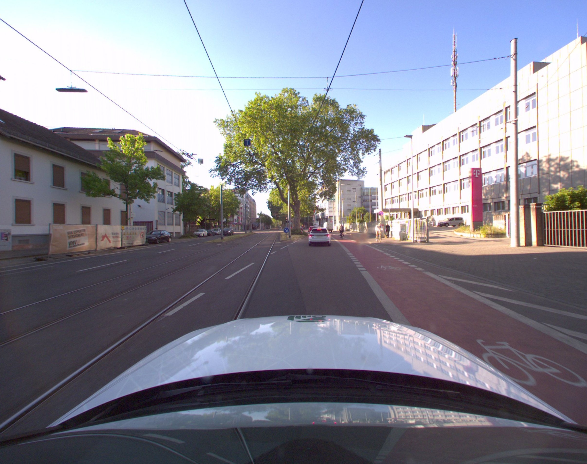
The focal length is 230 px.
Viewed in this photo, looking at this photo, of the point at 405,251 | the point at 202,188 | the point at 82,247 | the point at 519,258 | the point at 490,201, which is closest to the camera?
the point at 519,258

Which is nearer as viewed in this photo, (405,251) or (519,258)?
(519,258)

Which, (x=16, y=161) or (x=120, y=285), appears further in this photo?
(x=16, y=161)

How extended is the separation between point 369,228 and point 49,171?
38627 millimetres

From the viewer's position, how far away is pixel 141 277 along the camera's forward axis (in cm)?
774

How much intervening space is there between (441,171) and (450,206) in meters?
8.40

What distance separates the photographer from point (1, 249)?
53.8 feet

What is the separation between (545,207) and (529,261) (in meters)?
7.77

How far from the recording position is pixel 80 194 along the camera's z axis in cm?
2327

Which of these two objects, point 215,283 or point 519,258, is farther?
point 519,258

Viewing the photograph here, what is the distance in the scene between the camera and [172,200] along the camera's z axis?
4380cm

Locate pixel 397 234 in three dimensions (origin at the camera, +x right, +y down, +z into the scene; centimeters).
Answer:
(1008, 19, 2228)

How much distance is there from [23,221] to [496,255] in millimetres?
30286

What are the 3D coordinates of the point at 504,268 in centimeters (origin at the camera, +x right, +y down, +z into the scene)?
(710, 121, 762)

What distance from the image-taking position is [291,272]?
26.0ft

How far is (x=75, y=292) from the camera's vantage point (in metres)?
6.15

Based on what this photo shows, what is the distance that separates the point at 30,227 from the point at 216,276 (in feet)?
67.7

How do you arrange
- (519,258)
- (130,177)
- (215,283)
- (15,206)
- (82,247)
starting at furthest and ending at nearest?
(130,177) > (15,206) > (82,247) > (519,258) > (215,283)

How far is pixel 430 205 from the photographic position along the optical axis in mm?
54083

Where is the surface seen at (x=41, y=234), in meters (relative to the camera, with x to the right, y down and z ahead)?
(-20.00, 0.17, 19.59)

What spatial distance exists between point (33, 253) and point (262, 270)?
58.1 feet

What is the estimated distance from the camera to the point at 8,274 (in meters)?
9.41

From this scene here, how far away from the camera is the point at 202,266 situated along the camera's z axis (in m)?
9.72
